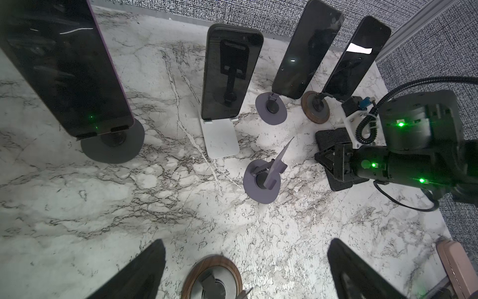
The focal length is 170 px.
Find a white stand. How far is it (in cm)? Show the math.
Location: (221, 142)
Opposite edges: (203, 135), (235, 134)
Span in the image = √((235 - 203)² + (135 - 134)²) = 32 px
Actual span ≈ 6.5 cm
Depth = focal length × actual span / span in the image = 170 × 6.5 / 32 = 34.5 cm
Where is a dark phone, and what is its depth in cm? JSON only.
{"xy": [371, 35], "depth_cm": 33.6}
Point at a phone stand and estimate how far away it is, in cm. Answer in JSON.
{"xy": [115, 147], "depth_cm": 27.0}
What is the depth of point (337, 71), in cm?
36.7
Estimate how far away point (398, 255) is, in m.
0.421
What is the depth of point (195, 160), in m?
0.310
